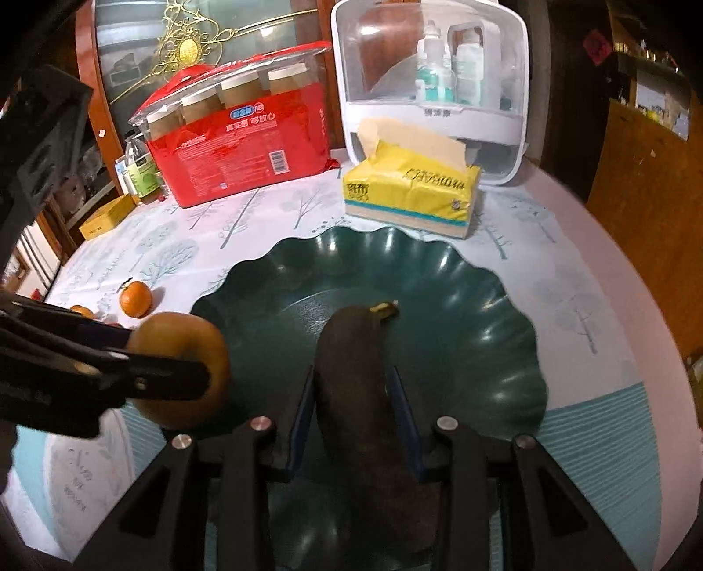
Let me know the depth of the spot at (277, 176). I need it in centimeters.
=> 37.4 centimeters
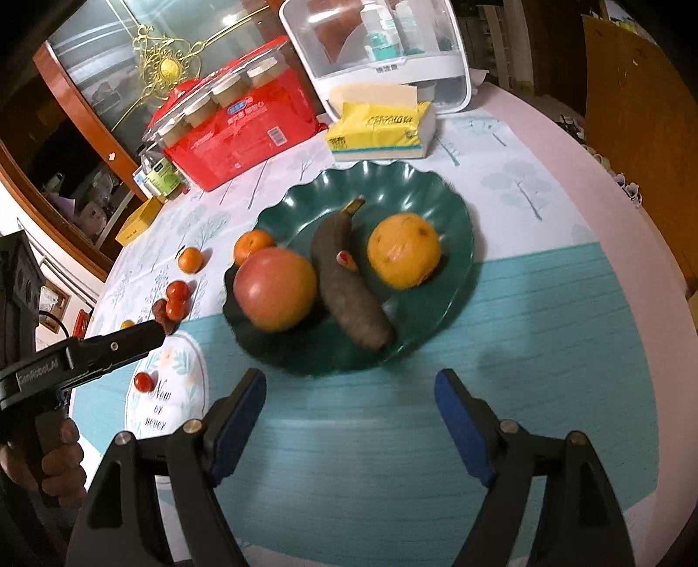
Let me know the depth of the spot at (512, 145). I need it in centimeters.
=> 25.7 centimeters
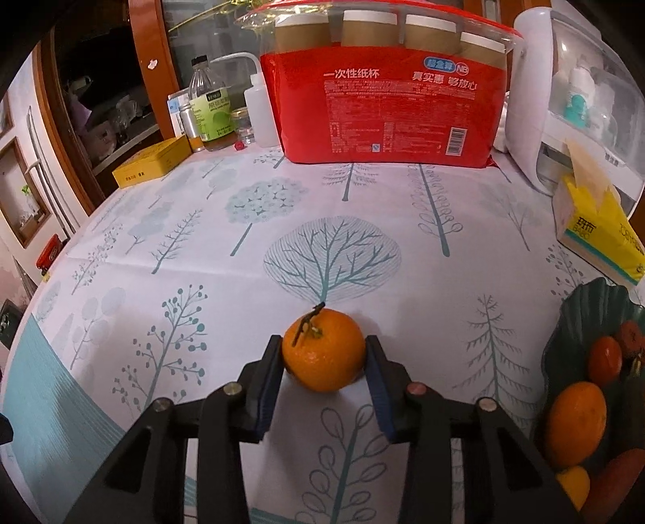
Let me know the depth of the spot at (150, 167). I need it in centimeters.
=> 34.4 centimeters
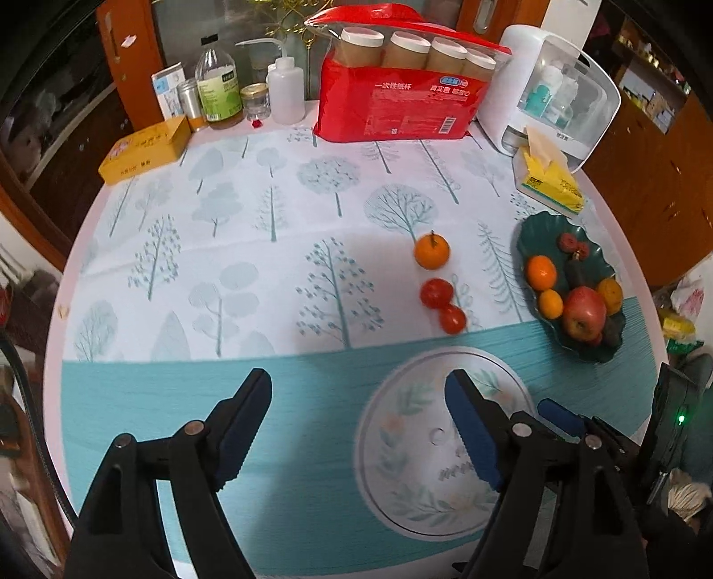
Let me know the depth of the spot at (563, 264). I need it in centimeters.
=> 32.2 centimeters
